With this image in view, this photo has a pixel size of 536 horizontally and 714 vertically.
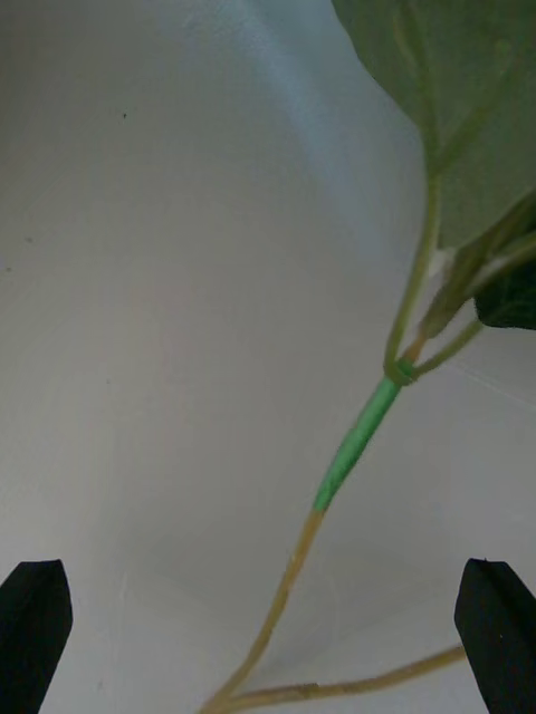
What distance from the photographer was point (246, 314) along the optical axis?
0.108m

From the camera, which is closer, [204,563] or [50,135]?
[50,135]

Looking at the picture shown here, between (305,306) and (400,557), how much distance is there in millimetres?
78

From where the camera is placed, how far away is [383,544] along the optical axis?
4.89 inches

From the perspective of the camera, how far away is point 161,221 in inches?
4.05

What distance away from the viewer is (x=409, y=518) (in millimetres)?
122

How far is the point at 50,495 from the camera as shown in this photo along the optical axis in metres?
0.119

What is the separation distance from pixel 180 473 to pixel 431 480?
6.9 centimetres

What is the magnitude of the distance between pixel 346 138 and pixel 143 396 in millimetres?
79

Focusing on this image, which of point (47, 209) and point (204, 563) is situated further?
point (204, 563)

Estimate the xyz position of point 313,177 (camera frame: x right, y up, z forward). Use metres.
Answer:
(0.011, 0.042, 0.101)

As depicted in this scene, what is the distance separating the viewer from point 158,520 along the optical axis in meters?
0.121

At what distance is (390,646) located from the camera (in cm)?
13.2

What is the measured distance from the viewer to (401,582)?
0.418ft

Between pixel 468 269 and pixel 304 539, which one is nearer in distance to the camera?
pixel 468 269

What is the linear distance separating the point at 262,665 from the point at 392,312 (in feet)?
0.372

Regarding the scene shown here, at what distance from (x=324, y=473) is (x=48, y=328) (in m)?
0.080

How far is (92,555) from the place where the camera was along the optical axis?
123 mm

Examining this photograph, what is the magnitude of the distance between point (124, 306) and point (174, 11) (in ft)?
0.214

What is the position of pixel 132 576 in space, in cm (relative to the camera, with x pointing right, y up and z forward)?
(-3.8, -6.3, 12.5)

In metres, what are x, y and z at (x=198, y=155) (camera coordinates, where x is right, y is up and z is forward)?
(-0.015, 0.046, 0.100)
